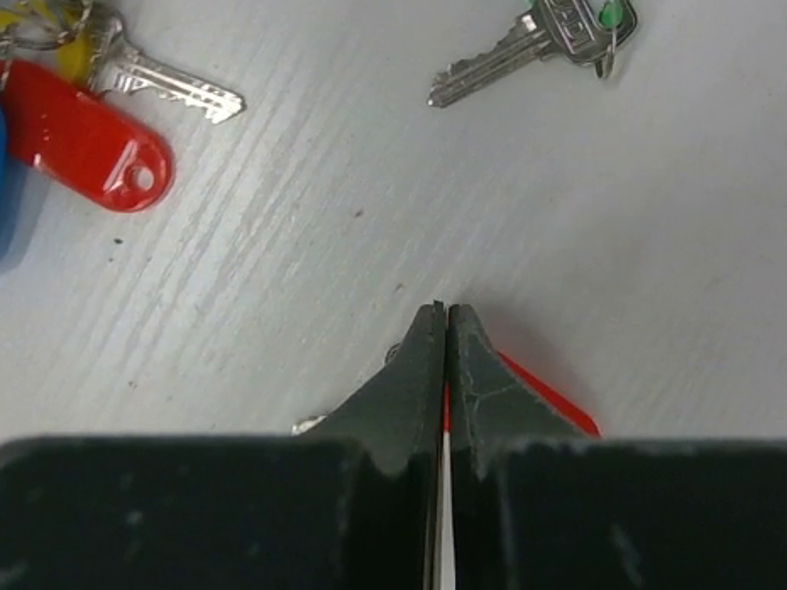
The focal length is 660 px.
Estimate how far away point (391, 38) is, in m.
0.160
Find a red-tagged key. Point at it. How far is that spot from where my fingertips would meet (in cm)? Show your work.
Where the fingertips would meet: pixel (448, 317), depth ~ 14.9 cm
Red-tagged key: pixel (63, 131), depth ~ 15.6 cm
Forward = object depth - fingertip depth = 15.6 - 14.9 = 0.7 cm
Right of the fingertips ~ -9.2 cm
Down from the fingertips ~ -4.3 cm
Distance = sqrt(forward**2 + right**2 + down**2) = sqrt(0.7**2 + (-9.2)**2 + (-4.3)**2) = 10.2 cm
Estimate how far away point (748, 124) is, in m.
0.161
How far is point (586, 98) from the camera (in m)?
0.161
